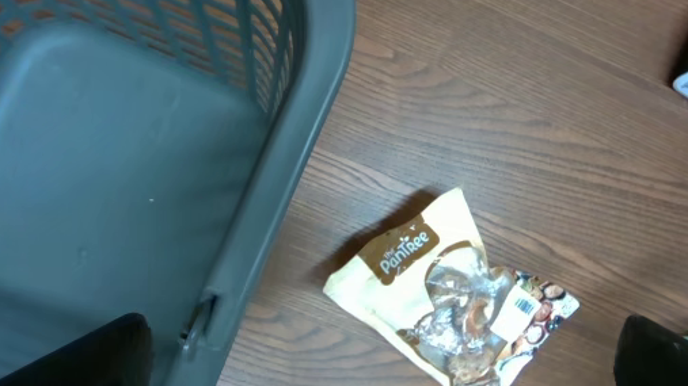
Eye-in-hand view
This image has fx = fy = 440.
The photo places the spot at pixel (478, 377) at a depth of 0.42 metres.
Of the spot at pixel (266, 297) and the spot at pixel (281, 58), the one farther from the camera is the spot at pixel (266, 297).
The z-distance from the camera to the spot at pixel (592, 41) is 0.47 metres.
